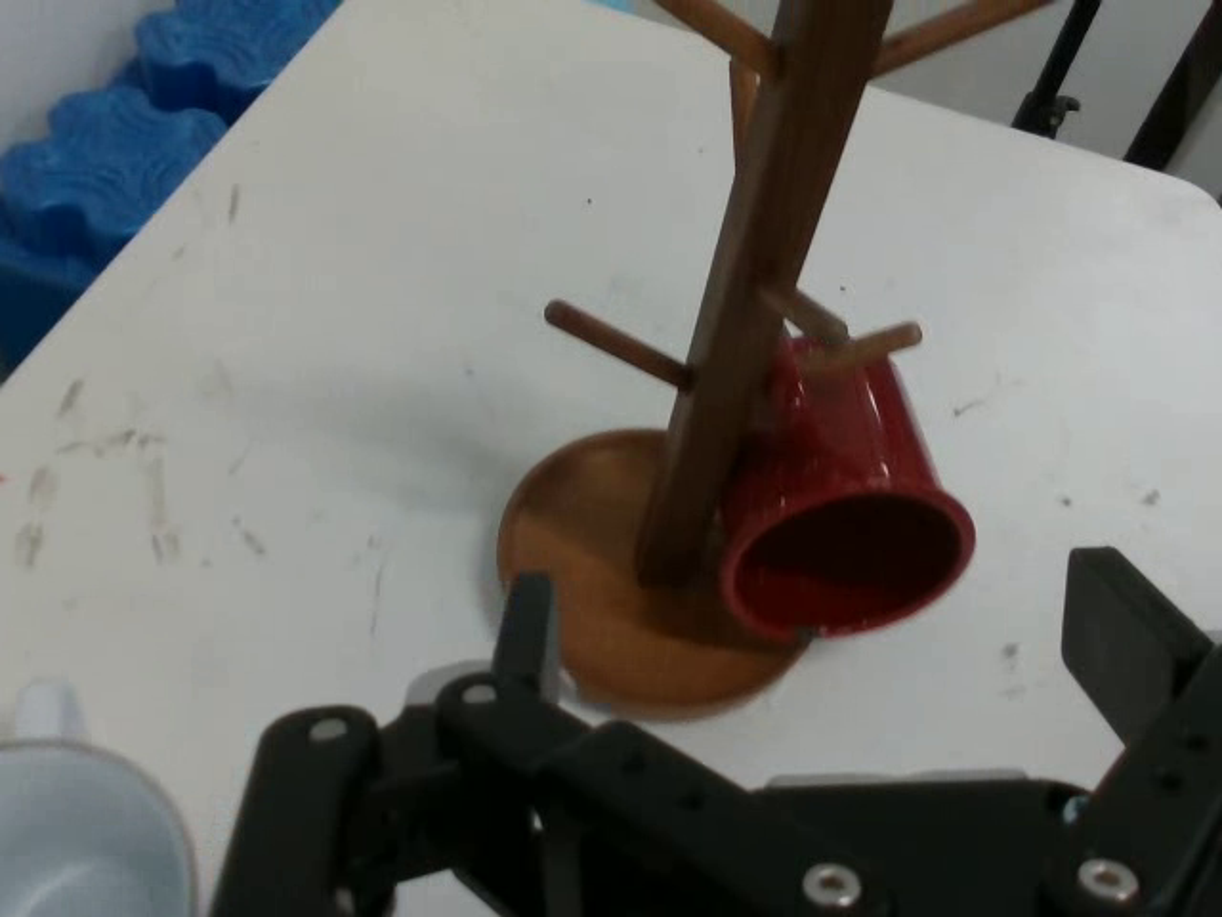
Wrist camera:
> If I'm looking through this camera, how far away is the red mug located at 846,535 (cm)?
roughly 50.7 centimeters
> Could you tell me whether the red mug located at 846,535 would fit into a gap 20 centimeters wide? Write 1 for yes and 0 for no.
1
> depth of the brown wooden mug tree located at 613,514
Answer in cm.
roughly 53.2 centimeters
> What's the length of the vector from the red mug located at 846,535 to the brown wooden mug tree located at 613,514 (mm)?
roughly 105 millimeters
